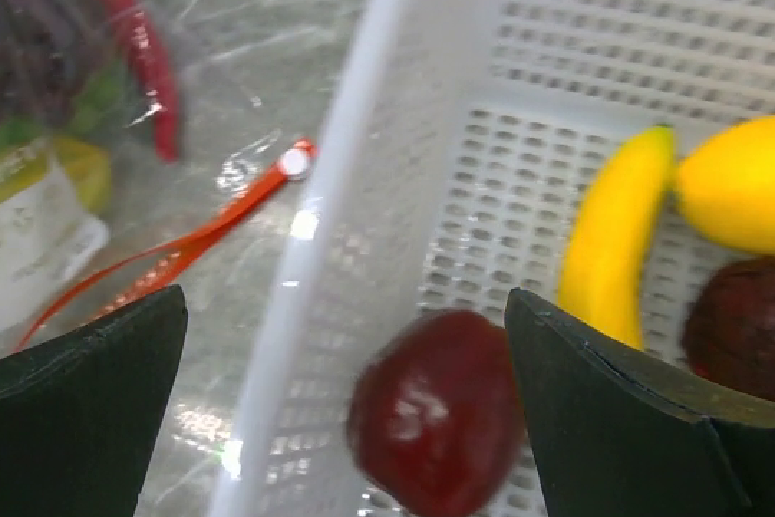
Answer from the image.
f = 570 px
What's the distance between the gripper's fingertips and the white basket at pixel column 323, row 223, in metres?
0.061 m

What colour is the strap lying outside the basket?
The strap is orange-red.

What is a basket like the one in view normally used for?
It is normally used for holding, storing or carrying things.

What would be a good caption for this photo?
Gripper jaws reach over a white basket holding red and yellow fruit.

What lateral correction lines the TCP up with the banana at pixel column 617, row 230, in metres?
right by 0.121 m

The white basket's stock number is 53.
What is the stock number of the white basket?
The stock number of the white basket is 53.

